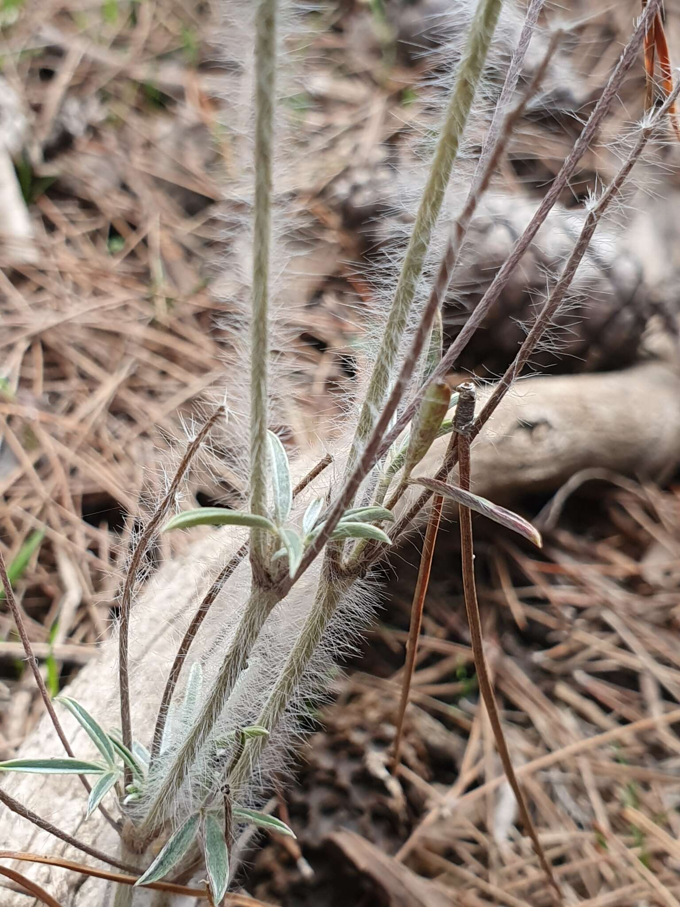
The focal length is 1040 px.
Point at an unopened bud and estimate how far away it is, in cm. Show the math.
Pixel: (427, 423)
Edges: (405, 477), (443, 381)
Size in pixels = sqrt((443 - 405)**2 + (477 - 381)**2) = 103 px
True size ~ 1.4 cm
Depth = focal length * true size / size in pixels = 1040 * 1.4 / 103 = 14.1 cm
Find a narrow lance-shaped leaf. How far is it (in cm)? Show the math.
Pixel: (483, 508)
Edges: (411, 479), (542, 540)
Size in pixels = sqrt((542 - 411)**2 + (540 - 479)**2) = 145 px
True size ~ 2.0 cm
Depth = focal length * true size / size in pixels = 1040 * 2.0 / 145 = 14.3 cm
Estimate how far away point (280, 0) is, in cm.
11.9
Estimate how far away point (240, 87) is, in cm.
12.9
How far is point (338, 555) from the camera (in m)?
0.155
